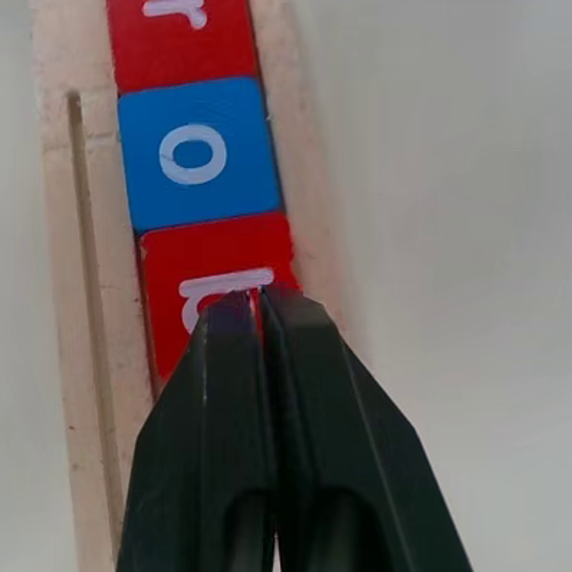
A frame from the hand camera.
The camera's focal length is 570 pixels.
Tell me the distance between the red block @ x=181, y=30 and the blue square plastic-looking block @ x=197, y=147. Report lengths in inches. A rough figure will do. about 1in
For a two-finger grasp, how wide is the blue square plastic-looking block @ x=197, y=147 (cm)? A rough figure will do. about 3cm
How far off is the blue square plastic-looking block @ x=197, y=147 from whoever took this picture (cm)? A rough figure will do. about 12cm
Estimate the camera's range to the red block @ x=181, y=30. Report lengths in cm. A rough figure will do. about 12cm
